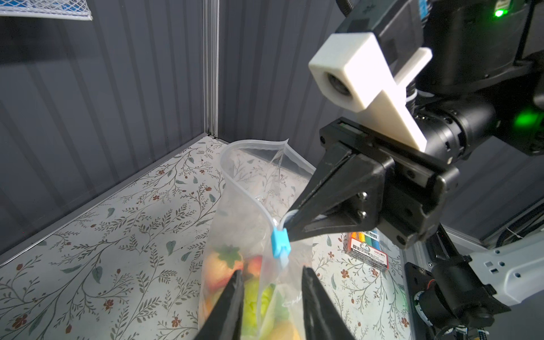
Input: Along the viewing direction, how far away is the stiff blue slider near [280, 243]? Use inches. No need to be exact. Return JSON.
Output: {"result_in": 5}
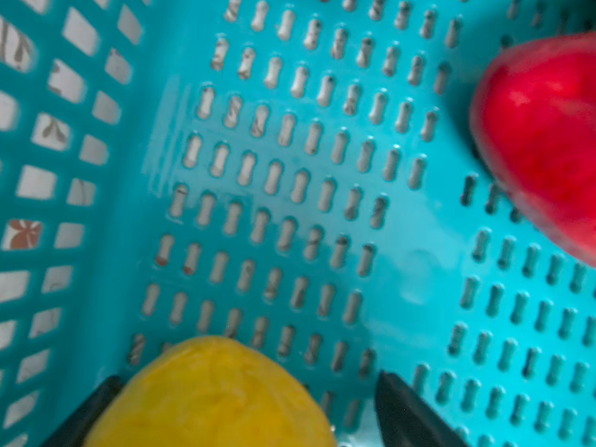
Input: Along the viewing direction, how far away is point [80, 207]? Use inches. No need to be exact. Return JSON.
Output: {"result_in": 3}
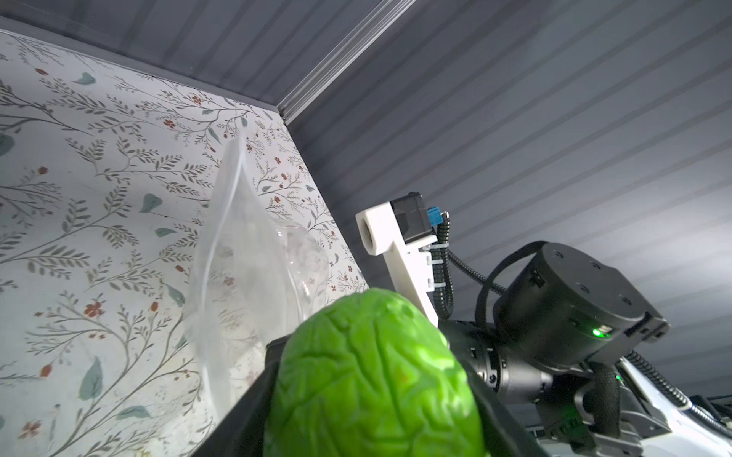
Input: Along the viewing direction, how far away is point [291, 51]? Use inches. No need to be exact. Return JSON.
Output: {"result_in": 23}
